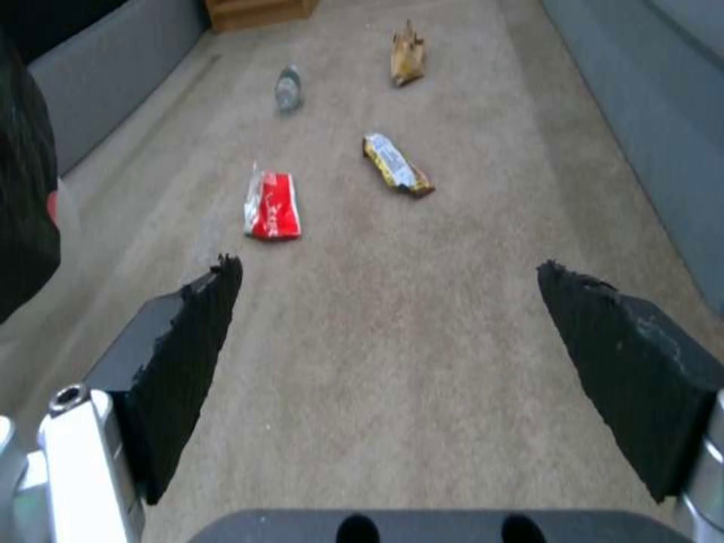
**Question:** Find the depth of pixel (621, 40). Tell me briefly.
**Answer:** Depth: 61.4 cm.

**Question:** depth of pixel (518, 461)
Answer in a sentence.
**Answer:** The camera is 36.7 cm from pixel (518, 461).

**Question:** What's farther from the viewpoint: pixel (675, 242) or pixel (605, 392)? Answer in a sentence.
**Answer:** That's pixel (675, 242).

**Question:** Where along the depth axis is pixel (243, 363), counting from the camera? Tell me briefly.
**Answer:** Roughly 49.3 cm.

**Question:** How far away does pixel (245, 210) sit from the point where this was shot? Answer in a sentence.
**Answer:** It's about 68.3 cm away.

